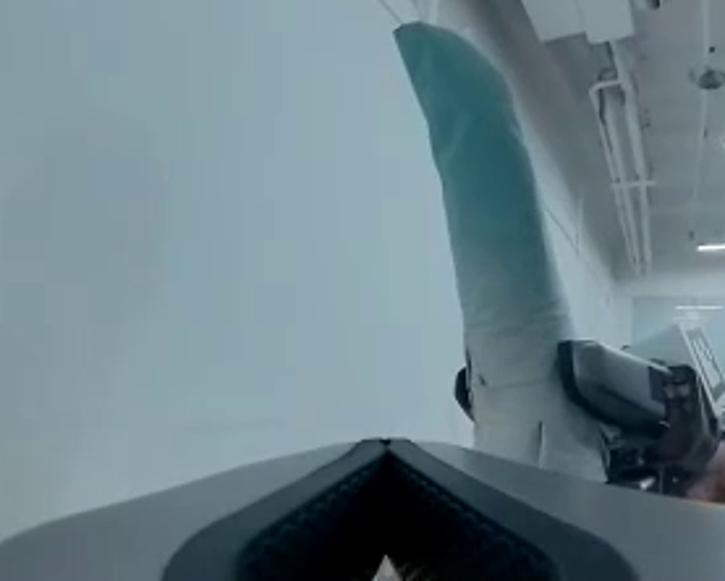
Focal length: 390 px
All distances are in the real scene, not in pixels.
| Euclidean the spot at pixel (181, 43)–the spot at pixel (69, 454) | 27in |
| the spot at pixel (69, 454) depth estimate | 20in |
| closer: the spot at pixel (702, 205) or the spot at pixel (27, 331) | the spot at pixel (27, 331) |
